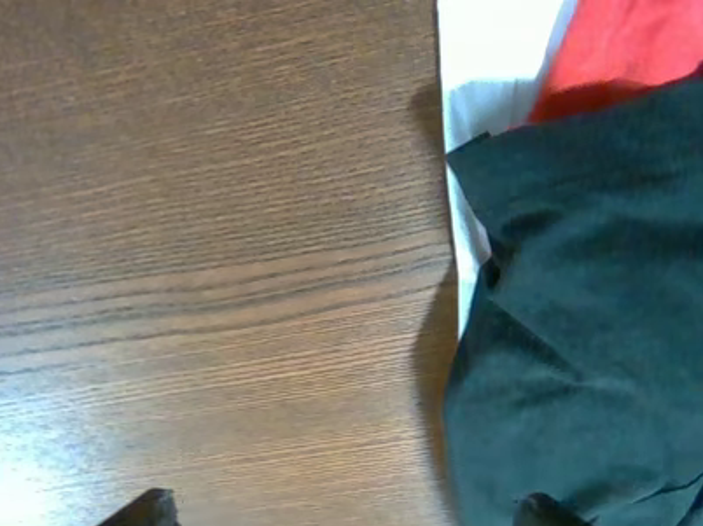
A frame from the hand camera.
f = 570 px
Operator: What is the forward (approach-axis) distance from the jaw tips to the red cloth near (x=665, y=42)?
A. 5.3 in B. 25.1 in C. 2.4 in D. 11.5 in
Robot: A. 5.3 in
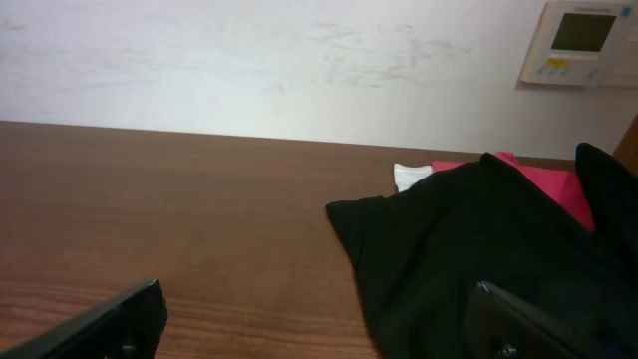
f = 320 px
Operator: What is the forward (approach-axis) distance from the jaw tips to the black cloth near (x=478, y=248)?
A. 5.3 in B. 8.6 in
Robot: B. 8.6 in
